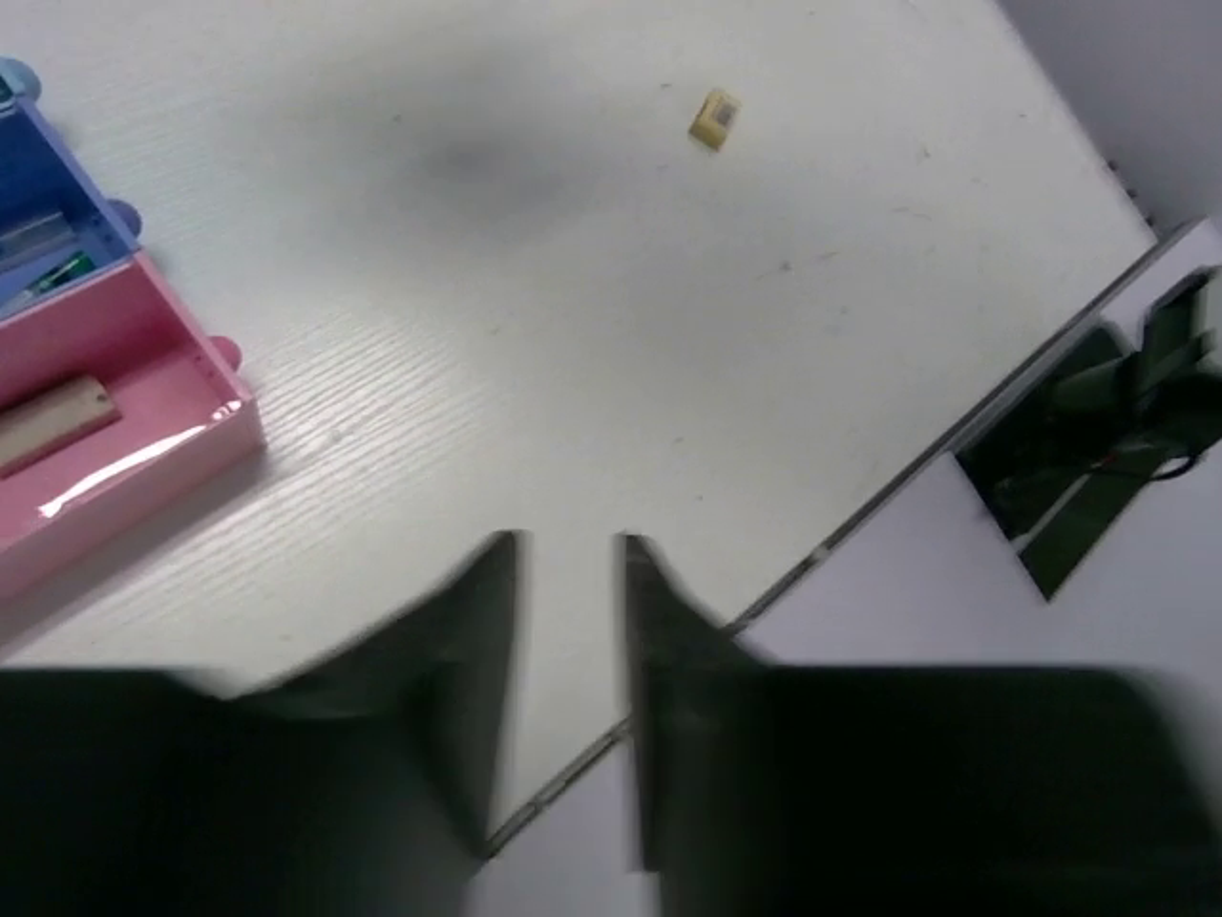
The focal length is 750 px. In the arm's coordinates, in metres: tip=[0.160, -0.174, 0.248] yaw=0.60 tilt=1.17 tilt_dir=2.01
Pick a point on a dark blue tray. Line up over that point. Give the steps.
Dark blue tray: pixel (48, 182)
Spot straight below the gripper: (414, 615)
Error right in the image ≈ -0.175 m
Error up in the image ≈ 0.183 m
Image right, in the arm's axes = (cos(yaw), sin(yaw)) = (cos(0.60), sin(0.60)) = (0.825, 0.565)
Image up, in the arm's axes = (-sin(yaw), cos(yaw)) = (-0.565, 0.825)
Move = error right × image right + error up × image up = -0.175 × (0.825, 0.565) + 0.183 × (-0.565, 0.825) = (-0.248, 0.052) m
Goal = tip + move = (0.160, -0.174) + (-0.248, 0.052) = (-0.088, -0.122) m
Distance to move = √((-0.248)² + 0.052²) = 0.253 m
Already lined up (within 0.02 m)? 0.253 ≥ 0.02, so no
